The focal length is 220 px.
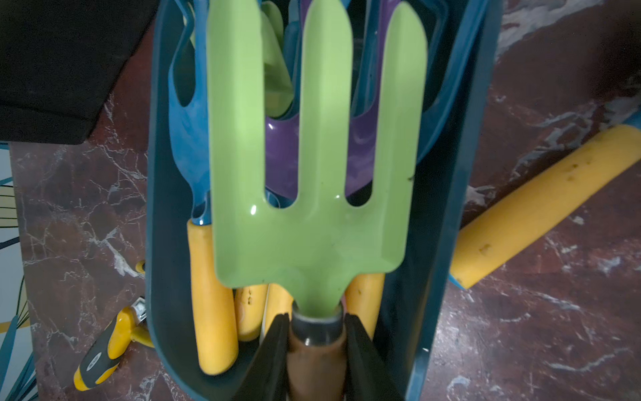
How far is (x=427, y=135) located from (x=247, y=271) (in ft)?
0.268

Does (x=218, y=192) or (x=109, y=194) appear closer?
(x=218, y=192)

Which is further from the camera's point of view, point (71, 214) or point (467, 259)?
point (71, 214)

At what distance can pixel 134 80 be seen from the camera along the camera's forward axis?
226 millimetres

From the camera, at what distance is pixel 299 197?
74 mm

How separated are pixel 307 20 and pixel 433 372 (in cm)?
20.5

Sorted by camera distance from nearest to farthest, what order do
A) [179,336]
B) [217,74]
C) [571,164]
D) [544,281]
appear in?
[217,74]
[571,164]
[544,281]
[179,336]

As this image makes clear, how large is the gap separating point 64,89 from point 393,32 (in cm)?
29.1

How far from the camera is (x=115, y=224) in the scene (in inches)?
10.08

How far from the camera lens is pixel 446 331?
15.2 cm

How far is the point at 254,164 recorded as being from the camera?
0.070 metres

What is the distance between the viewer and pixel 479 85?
0.079 metres

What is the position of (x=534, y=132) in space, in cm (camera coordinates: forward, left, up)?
(12.8, -12.5, 3.4)

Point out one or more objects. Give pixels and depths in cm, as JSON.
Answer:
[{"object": "rake", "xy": [315, 156], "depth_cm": 7.3}, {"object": "yellow handle", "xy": [541, 205], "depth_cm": 11.3}, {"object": "storage box", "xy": [440, 208], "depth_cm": 9.3}]

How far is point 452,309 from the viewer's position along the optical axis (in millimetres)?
149

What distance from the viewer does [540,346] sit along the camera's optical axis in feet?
0.444

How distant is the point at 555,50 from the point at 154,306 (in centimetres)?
27.6

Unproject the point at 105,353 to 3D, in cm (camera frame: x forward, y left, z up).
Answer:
(25.1, 23.3, -16.3)
